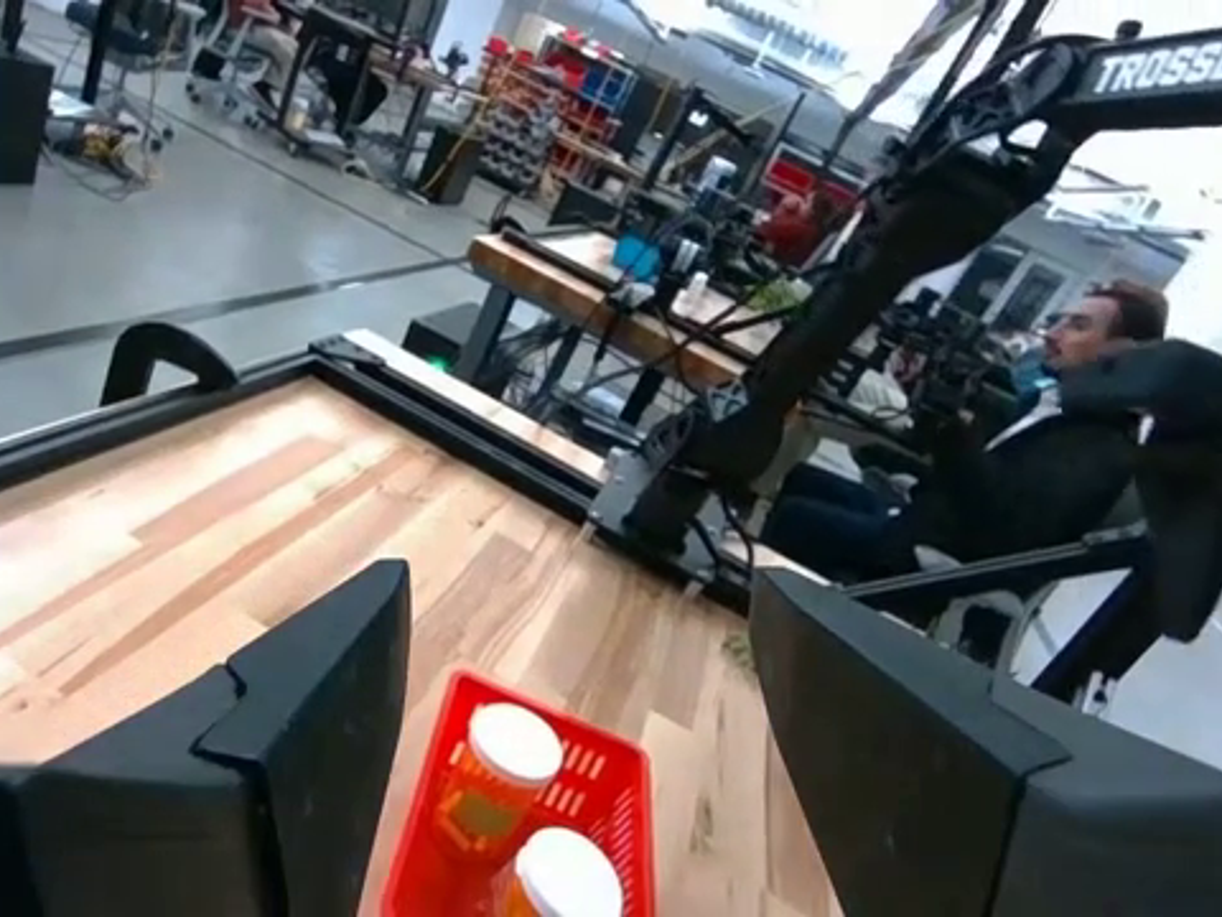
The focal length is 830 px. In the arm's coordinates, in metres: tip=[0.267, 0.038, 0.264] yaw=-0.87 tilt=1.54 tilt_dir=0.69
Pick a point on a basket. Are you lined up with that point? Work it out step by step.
Basket: at (609, 775)
Where the gripper would land, going straight down: below the picture
Gap right in the picture ≈ 0.137 m
Gap up in the picture ≈ 0.249 m
Picture right, in the arm's axes = (cos(yaw), sin(yaw)) = (cos(-0.87), sin(-0.87)) = (0.645, -0.764)
Picture up, in the arm's axes = (-sin(yaw), cos(yaw)) = (0.764, 0.645)
Move = gap right × picture right + gap up × picture up = 0.137 × (0.645, -0.764) + 0.249 × (0.764, 0.645) = (0.279, 0.056) m
Goal = tip + move = (0.267, 0.038) + (0.279, 0.056) = (0.546, 0.094) m
Length of the move = √(0.279² + 0.056²) = 0.285 m
Lined up (within 0.02 m)? 0.285 ≥ 0.02, so no
